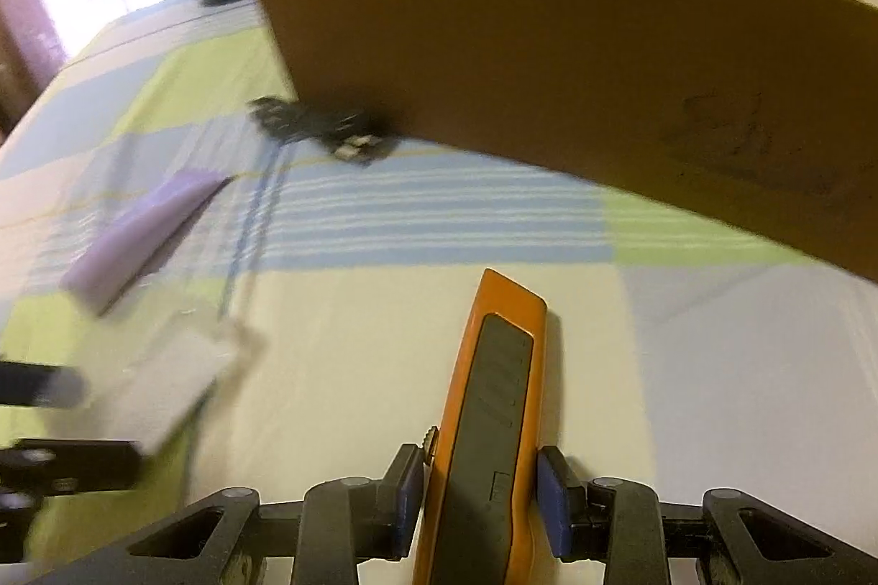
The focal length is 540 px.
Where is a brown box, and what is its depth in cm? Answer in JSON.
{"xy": [751, 55], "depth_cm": 14.7}
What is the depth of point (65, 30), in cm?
114.9
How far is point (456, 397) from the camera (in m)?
0.149
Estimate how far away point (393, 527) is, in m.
0.097
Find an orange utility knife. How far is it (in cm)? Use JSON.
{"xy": [474, 548], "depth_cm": 12.2}
